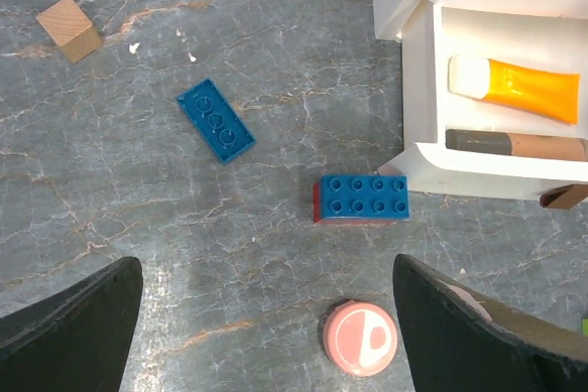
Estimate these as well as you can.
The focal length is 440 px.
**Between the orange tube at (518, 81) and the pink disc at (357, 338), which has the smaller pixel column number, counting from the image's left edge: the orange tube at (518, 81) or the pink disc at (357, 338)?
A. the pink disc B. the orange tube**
A

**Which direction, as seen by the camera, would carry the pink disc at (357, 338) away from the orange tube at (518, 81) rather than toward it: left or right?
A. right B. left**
B

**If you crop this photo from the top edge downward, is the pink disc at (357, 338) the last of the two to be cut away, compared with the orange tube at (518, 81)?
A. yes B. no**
A

